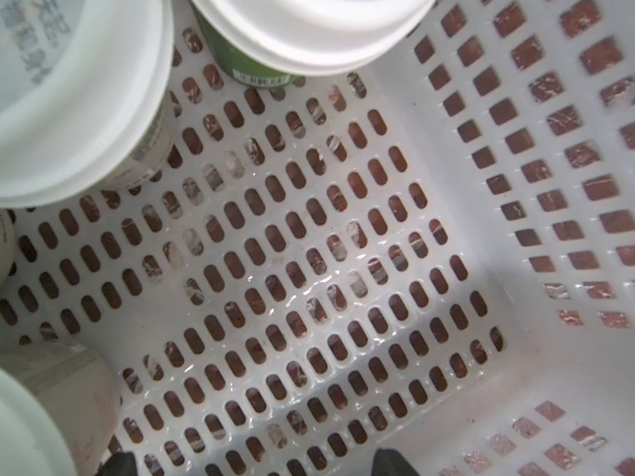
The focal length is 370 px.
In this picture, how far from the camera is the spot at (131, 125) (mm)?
The camera is 75 mm from the spot at (131, 125).
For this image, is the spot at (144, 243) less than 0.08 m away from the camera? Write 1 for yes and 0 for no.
0
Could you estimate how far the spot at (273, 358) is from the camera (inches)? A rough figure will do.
Roughly 6 in.
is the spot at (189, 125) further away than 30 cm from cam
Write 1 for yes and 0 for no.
0
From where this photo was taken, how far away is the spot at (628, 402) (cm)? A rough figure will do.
14 cm or so.
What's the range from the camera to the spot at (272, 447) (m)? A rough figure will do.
It's roughly 0.15 m from the lens.
